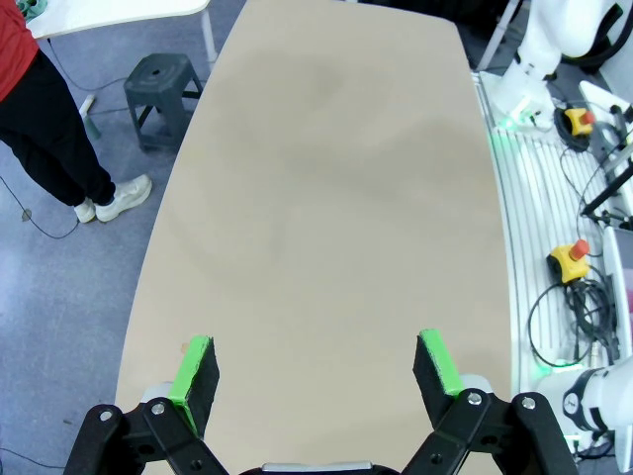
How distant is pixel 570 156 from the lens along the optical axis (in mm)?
860

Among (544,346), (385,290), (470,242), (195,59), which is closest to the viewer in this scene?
(385,290)

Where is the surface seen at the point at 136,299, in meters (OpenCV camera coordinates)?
(-0.277, 0.086, 0.506)

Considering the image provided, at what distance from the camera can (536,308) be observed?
0.674 meters

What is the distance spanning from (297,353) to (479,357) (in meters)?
0.278

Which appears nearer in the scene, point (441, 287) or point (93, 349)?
point (441, 287)

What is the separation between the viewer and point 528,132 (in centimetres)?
86.4

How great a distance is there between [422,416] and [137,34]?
284.7 cm

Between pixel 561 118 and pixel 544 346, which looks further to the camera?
pixel 561 118

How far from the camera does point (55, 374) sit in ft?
4.014

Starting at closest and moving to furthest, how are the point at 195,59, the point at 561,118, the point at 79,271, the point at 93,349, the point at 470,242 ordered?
the point at 470,242 → the point at 561,118 → the point at 93,349 → the point at 79,271 → the point at 195,59

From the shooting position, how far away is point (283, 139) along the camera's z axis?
0.635 metres

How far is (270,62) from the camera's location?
2.374ft

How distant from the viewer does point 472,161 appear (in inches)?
25.29

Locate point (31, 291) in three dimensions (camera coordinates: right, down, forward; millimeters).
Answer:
(-1389, 231, 1352)

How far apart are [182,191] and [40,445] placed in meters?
1.516

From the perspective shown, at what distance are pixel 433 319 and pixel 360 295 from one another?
11.9 centimetres

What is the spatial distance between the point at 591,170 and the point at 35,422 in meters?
2.379

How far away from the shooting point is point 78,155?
3.673ft

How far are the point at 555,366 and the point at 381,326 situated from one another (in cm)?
42.4

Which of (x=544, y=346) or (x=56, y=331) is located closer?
(x=544, y=346)

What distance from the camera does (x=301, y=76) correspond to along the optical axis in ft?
2.322

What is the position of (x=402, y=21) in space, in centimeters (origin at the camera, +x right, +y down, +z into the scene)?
(23.6, -60.6, 82.8)
